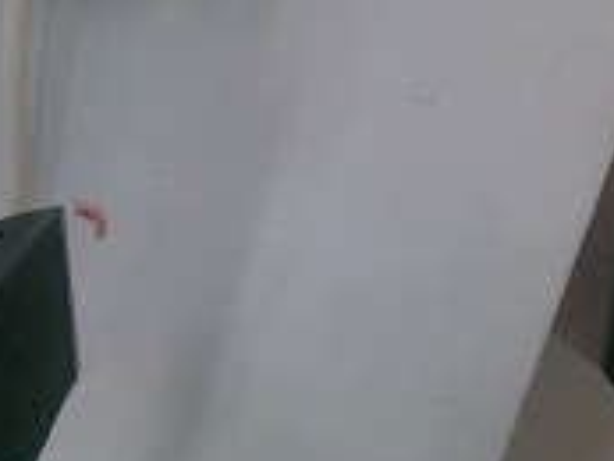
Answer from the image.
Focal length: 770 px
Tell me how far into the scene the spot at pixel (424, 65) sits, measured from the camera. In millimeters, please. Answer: Close to 224 millimetres.
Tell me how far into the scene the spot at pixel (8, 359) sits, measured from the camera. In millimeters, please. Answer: Close to 87 millimetres.
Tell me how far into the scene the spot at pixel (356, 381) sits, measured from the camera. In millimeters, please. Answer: Close to 245 millimetres.
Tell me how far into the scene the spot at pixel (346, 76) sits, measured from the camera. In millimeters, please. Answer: Close to 222 millimetres.
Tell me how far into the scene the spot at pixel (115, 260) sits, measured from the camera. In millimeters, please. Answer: Close to 228 millimetres.
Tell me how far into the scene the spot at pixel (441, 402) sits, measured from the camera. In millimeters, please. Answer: Close to 249 millimetres.
